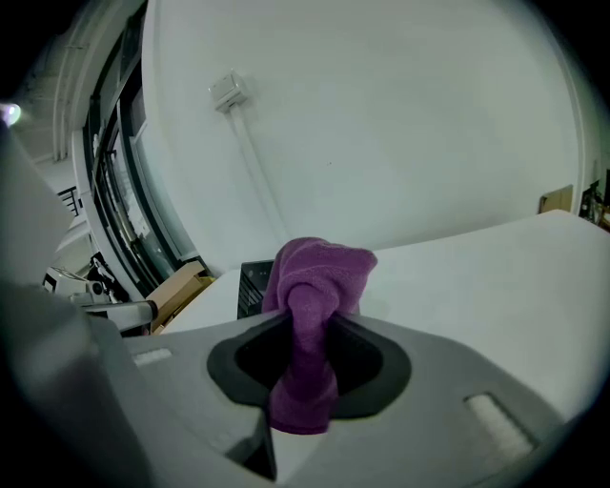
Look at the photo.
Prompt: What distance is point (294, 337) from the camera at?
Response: 8.8 cm.

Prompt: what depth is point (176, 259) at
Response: 106.8 cm.

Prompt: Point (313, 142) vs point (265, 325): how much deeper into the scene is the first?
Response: 21.9 cm.

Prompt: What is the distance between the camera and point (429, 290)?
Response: 16.4 cm.

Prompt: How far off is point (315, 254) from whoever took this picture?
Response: 10.5 cm.

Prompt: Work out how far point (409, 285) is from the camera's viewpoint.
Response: 18.7 cm.

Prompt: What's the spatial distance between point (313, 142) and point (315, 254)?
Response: 30.5 cm.

